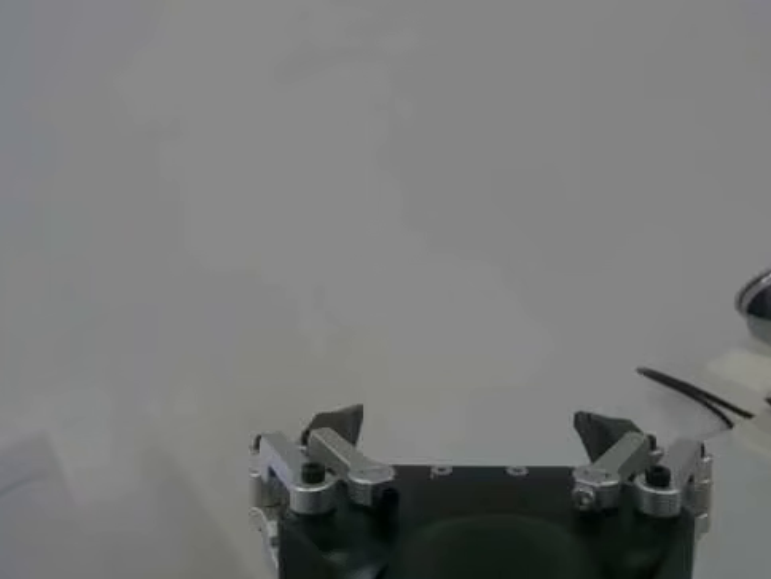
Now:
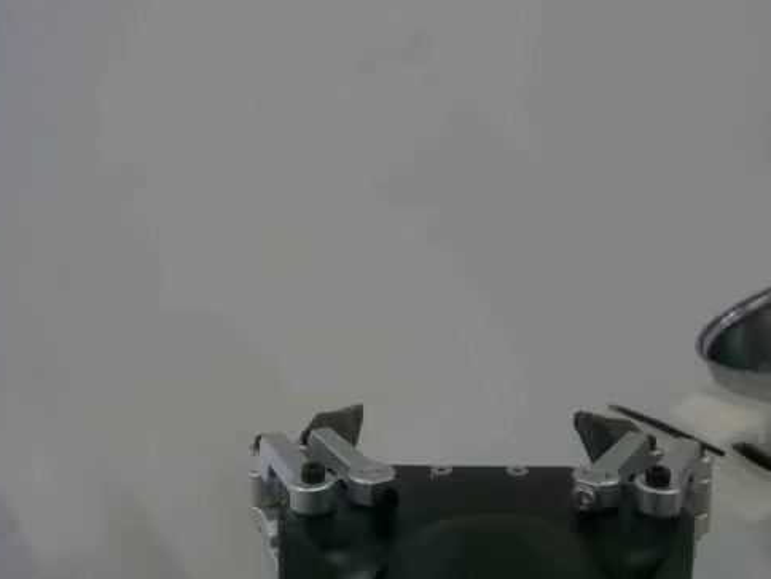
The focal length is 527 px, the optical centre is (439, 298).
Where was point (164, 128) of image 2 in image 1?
[203, 80]
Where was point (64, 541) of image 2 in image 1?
[108, 481]
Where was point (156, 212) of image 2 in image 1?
[195, 165]
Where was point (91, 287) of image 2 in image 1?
[133, 238]
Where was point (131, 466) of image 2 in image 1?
[170, 412]
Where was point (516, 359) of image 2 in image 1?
[548, 320]
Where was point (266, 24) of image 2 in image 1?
out of view
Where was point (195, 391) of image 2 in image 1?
[231, 342]
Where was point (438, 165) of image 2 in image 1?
[475, 121]
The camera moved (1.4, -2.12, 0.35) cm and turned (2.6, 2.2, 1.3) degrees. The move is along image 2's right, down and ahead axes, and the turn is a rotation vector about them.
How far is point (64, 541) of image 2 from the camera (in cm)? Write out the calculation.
Match in image 1: (108, 481)
Lens distortion: small
Corrected for the turn = (108, 481) rotated by (-2.6, -2.2, -1.3) degrees = (78, 521)
Parallax in y = 521 - 541 = -20 px
Pixels from centre = 521 - 298 = 223 px
Depth = (focal length * move down - pixels from centre * move ahead) / parallax = (527 * (-2.12) - 223 * 0.35) / (-20) = (-1117.24 - 78.05) / (-20) = -1195.29 / (-20) = 59.8 cm
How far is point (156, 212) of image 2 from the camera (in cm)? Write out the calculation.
Match in image 1: (195, 165)
Lens distortion: small
Corrected for the turn = (195, 165) rotated by (-2.6, -2.2, -1.3) degrees = (170, 194)
Parallax in y = 194 - 212 = -18 px
Pixels from centre = 194 - 298 = -104 px
Depth = (focal length * move down - pixels from centre * move ahead) / parallax = (527 * (-2.12) - (-104) * 0.35) / (-18) = (-1117.24 - (-36.4)) / (-18) = -1080.84 / (-18) = 60.0 cm
